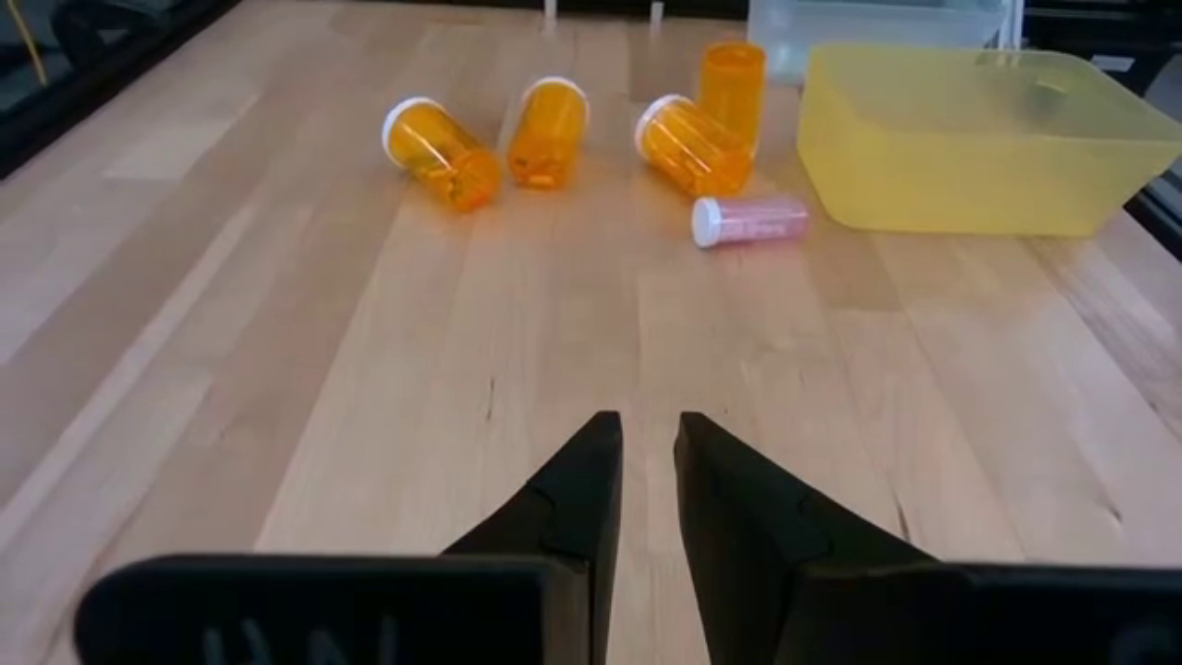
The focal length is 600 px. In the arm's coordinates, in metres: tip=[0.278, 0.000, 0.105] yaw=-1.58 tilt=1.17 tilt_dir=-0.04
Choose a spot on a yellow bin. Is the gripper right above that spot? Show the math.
Yellow bin: pixel (963, 141)
Where the gripper would land: below the image
Offset right in the image: about 0.188 m
Offset up in the image: about 0.233 m
Image right, in the arm's axes = (cos(yaw), sin(yaw)) = (cos(-1.58), sin(-1.58)) = (-0.009, -1.000)
Image up, in the arm's axes = (-sin(yaw), cos(yaw)) = (1.000, -0.009)
Move = offset right * image right + offset up * image up = 0.188 * (-0.009, -1.000) + 0.233 * (1.000, -0.009) = (0.231, -0.190) m
New position = tip + move = (0.278, 0.000) + (0.231, -0.190) = (0.509, -0.190) m
Length of the move = sqrt(0.231^2 + (-0.190)^2) = 0.299 m
Lined up (within 0.02 m)? 0.299 >= 0.02, so no
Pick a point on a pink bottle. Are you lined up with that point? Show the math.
Pink bottle: pixel (761, 218)
Where the gripper would land: below the image
Offset right in the image: about 0.090 m
Offset up in the image: about 0.228 m
Image right, in the arm's axes = (cos(yaw), sin(yaw)) = (cos(-1.58), sin(-1.58)) = (-0.009, -1.000)
Image up, in the arm's axes = (-sin(yaw), cos(yaw)) = (1.000, -0.009)
Move = offset right * image right + offset up * image up = 0.090 * (-0.009, -1.000) + 0.228 * (1.000, -0.009) = (0.227, -0.092) m
New position = tip + move = (0.278, 0.000) + (0.227, -0.092) = (0.505, -0.092) m
Length of the move = sqrt(0.227^2 + (-0.092)^2) = 0.245 m
Lined up (within 0.02 m)? 0.245 >= 0.02, so no
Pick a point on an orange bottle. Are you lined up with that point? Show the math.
Orange bottle: pixel (433, 148)
Where the gripper would land: below the image
Offset right in the image: about -0.100 m
Offset up in the image: about 0.262 m
Image right, in the arm's axes = (cos(yaw), sin(yaw)) = (cos(-1.58), sin(-1.58)) = (-0.009, -1.000)
Image up, in the arm's axes = (-sin(yaw), cos(yaw)) = (1.000, -0.009)
Move = offset right * image right + offset up * image up = -0.100 * (-0.009, -1.000) + 0.262 * (1.000, -0.009) = (0.263, 0.098) m
New position = tip + move = (0.278, 0.000) + (0.263, 0.098) = (0.541, 0.098) m
Length of the move = sqrt(0.263^2 + 0.098^2) = 0.281 m
Lined up (within 0.02 m)? 0.281 >= 0.02, so no
